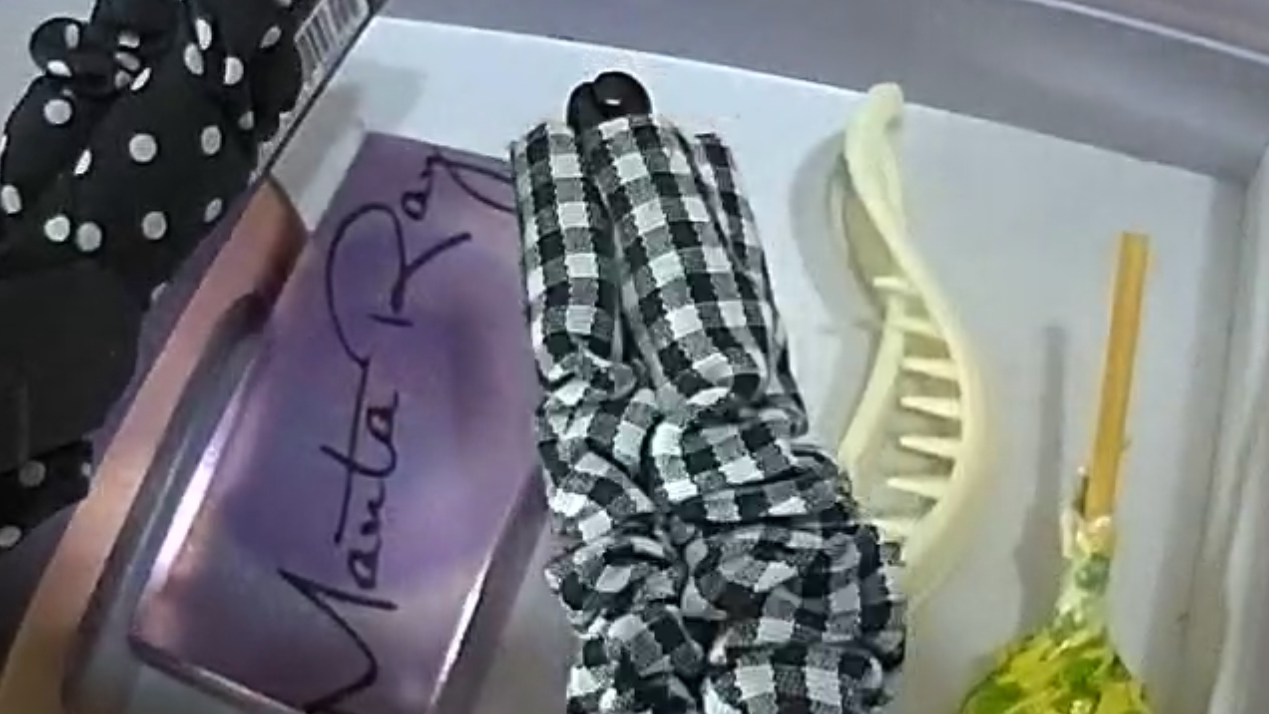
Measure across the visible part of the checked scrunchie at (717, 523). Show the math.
Real span ≈ 3.0 cm
Edge pixels: (551, 556), (863, 514)
Apparent span = √((863 - 551)² + (556 - 514)²) = 315 px
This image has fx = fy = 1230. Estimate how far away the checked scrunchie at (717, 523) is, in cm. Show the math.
Depth = focal length × real span / apparent span = 1230 × 3.0 / 315 = 11.7 cm
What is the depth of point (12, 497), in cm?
11.1
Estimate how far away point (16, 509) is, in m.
0.11
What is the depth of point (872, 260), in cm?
18.4
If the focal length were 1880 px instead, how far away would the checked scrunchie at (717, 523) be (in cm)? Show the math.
Depth = focal length × real span / apparent span = 1880 × 3.0 / 315 = 17.9 cm
